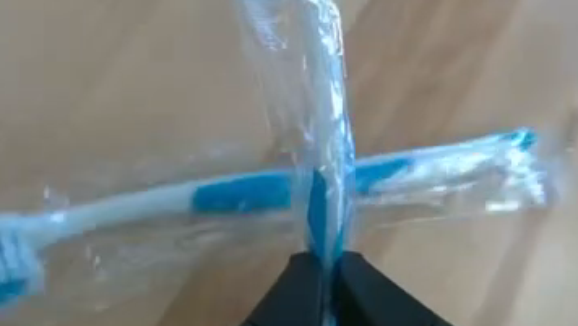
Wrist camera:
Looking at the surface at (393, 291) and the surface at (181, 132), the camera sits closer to the surface at (393, 291).
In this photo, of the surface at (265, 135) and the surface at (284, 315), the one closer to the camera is the surface at (284, 315).
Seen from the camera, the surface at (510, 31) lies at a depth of 18 cm.
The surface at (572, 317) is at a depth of 19 cm.
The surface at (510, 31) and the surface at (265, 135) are 10 cm apart.
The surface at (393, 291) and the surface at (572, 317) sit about 14 cm from each other.
